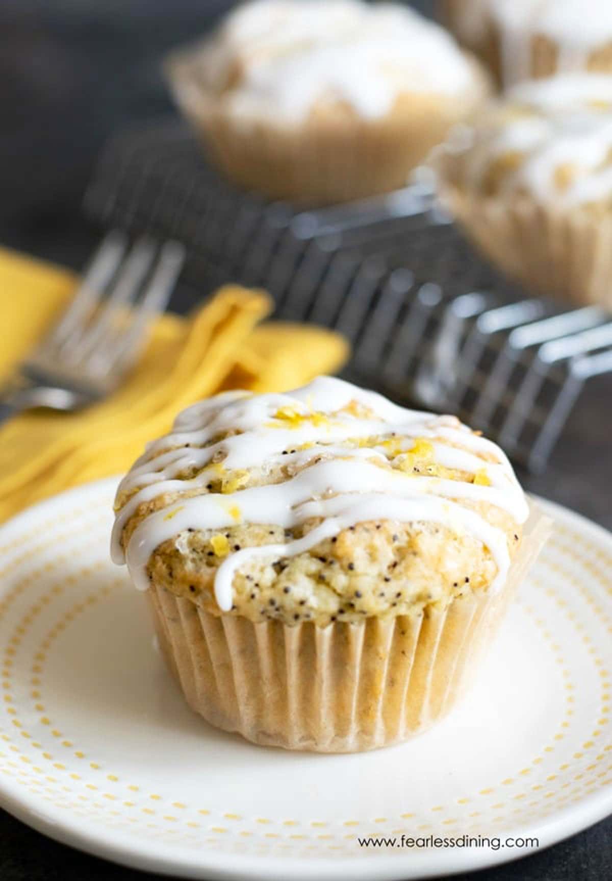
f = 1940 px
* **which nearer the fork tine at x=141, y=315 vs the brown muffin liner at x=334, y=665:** The brown muffin liner
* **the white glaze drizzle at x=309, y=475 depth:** 0.345 m
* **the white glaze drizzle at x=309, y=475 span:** 0.070 m
